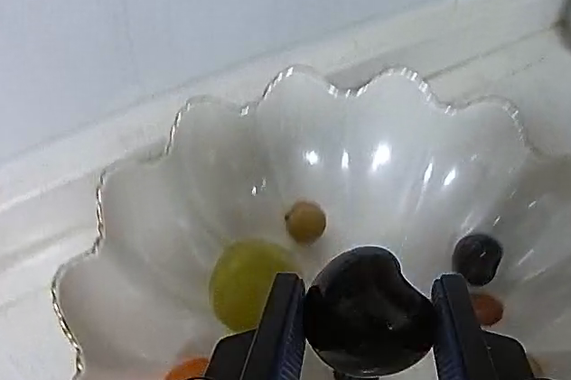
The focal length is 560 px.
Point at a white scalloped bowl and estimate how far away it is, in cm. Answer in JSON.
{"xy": [407, 172], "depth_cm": 32.9}
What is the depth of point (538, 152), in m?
0.31
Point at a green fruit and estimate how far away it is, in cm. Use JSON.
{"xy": [240, 282], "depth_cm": 24.7}
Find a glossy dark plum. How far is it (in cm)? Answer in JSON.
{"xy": [366, 319], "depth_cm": 11.0}
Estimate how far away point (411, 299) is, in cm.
11.4
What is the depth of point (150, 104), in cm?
30.7
